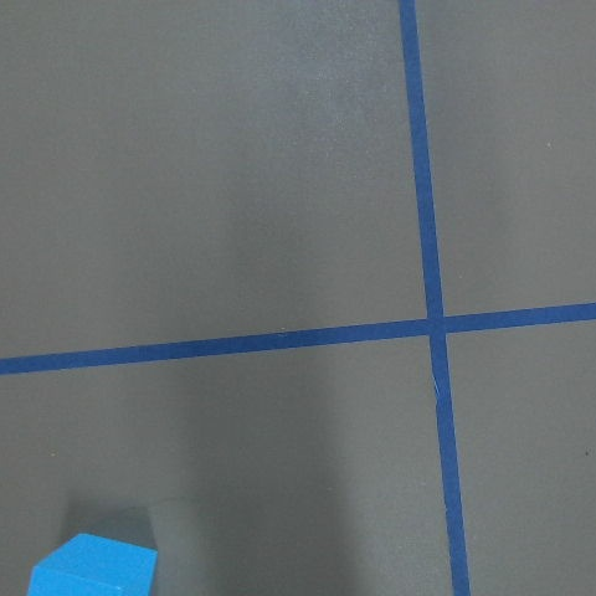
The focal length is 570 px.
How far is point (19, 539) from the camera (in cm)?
35.2
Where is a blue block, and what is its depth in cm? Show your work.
Position in the image: (92, 565)
Edge pixels: (37, 564), (154, 564)
Span in the image = 154 − 37 = 117 px
Real span ≈ 6.2 cm
Distance from the camera = focal length × real span ÷ span in the image = 570 × 6.2 ÷ 117 = 30.2 cm
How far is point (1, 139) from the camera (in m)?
0.362
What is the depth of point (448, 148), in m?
0.351
